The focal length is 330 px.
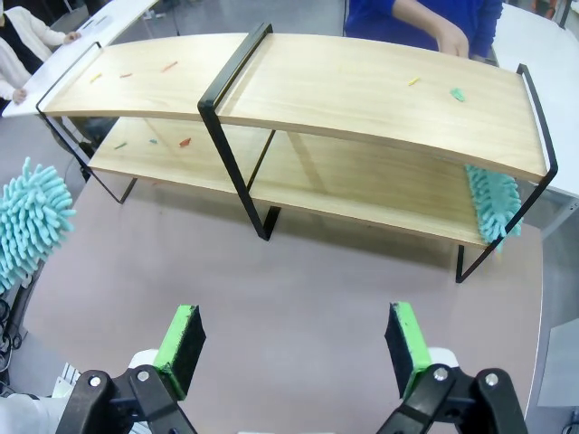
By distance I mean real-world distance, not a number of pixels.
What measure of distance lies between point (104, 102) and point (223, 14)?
2.89 metres

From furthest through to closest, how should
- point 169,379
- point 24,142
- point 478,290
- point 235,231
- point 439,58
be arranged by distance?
point 24,142 > point 235,231 > point 478,290 > point 439,58 > point 169,379

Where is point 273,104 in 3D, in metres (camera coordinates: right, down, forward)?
(-0.019, -0.140, 0.369)

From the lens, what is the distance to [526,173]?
0.944 ft

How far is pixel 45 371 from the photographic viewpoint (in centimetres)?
140.3

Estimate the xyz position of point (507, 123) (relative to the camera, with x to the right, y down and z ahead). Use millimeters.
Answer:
(259, -119, 319)

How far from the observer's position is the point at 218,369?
559mm

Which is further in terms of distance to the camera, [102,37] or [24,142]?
[24,142]

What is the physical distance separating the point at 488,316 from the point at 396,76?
18.27 inches

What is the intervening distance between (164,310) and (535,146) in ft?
2.27

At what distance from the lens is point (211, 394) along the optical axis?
53.6cm

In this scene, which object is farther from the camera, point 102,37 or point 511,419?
point 102,37

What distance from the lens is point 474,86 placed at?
352 millimetres

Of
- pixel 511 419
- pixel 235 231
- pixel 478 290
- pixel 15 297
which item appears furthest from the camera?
pixel 15 297

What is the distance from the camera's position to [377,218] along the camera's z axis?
478 millimetres

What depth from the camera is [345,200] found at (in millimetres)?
501

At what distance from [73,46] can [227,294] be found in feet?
5.87

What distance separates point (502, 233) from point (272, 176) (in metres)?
0.37

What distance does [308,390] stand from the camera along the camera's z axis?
52.2cm

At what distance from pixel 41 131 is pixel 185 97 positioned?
10.530 feet

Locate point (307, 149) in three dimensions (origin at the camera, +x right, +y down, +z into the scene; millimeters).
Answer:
(29, -128, 559)

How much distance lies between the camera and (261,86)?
38.7 centimetres

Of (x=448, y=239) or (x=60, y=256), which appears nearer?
(x=448, y=239)
